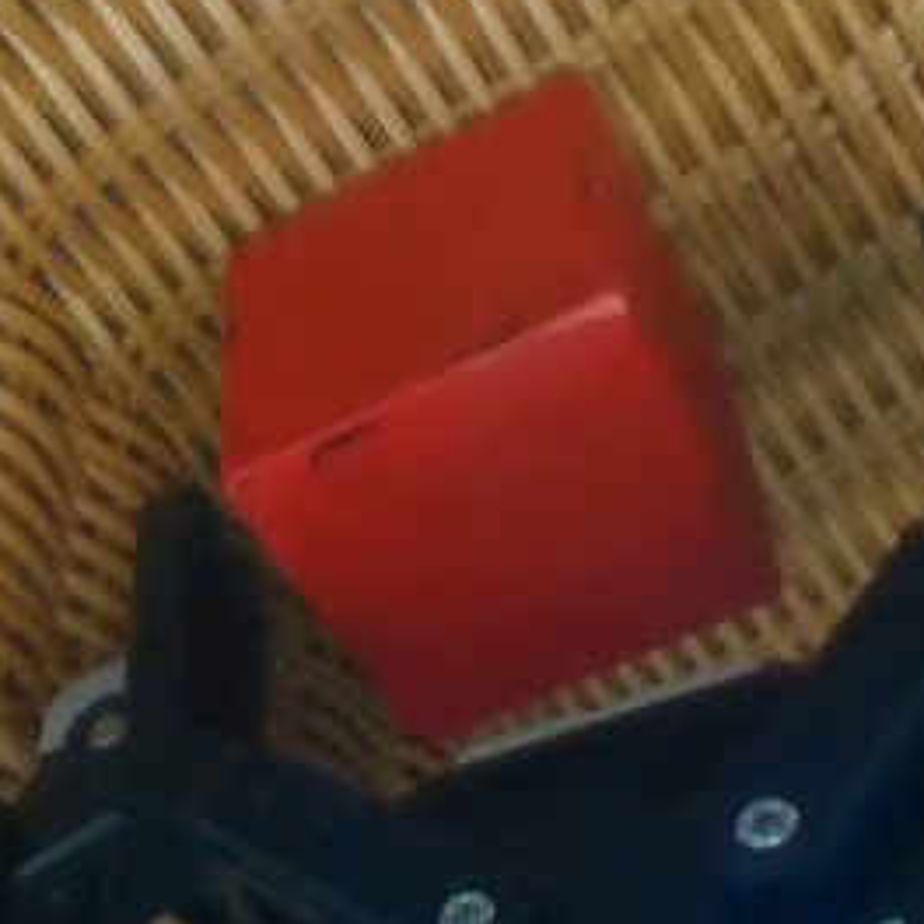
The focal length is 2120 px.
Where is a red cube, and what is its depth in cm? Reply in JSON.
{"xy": [488, 456], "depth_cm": 23.5}
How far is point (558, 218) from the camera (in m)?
0.238
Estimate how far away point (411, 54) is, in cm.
26.1
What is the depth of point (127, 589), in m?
0.285
